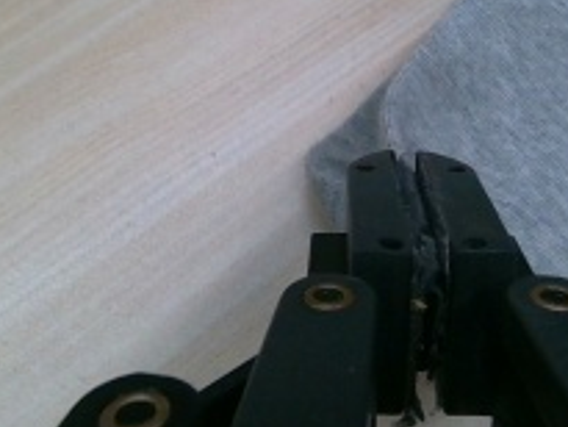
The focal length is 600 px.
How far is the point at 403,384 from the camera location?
0.079m

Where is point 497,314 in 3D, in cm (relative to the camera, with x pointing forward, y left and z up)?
(7.1, -2.6, -1.2)

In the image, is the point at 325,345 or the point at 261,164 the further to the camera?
the point at 261,164

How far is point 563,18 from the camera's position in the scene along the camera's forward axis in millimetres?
152

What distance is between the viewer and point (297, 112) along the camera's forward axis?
0.514ft

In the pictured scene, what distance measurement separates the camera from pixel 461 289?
2.89 inches

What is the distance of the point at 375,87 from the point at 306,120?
22mm

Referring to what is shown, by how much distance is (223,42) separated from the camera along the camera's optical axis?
16.6 centimetres

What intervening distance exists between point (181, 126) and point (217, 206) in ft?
0.081

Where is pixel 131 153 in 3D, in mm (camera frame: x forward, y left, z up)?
(153, 37, 15)

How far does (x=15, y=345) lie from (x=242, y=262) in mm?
50

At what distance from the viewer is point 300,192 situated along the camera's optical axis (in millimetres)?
147

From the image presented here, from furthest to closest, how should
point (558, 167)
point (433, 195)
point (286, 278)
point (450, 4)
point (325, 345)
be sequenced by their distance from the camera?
point (450, 4) > point (286, 278) > point (558, 167) > point (433, 195) > point (325, 345)

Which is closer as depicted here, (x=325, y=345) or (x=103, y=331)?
(x=325, y=345)

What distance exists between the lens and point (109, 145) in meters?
0.154

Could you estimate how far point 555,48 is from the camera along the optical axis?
137mm

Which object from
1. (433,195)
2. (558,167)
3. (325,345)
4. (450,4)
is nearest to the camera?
(325,345)

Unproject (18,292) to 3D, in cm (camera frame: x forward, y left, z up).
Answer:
(13.9, 5.7, -1.7)

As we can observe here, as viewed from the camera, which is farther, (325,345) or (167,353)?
(167,353)

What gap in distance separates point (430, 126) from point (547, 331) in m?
0.067

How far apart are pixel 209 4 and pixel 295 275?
8.4cm

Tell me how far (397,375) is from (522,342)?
0.070 ft

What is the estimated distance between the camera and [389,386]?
79mm
